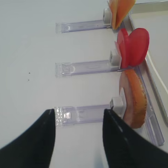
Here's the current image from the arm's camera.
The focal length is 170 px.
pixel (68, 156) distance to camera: 30.6 centimetres
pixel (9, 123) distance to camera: 34.8 centimetres
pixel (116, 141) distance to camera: 9.0 centimetres
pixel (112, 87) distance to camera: 37.1 centimetres
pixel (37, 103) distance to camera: 36.7 centimetres
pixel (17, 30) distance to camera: 50.5 centimetres
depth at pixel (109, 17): 46.2 centimetres
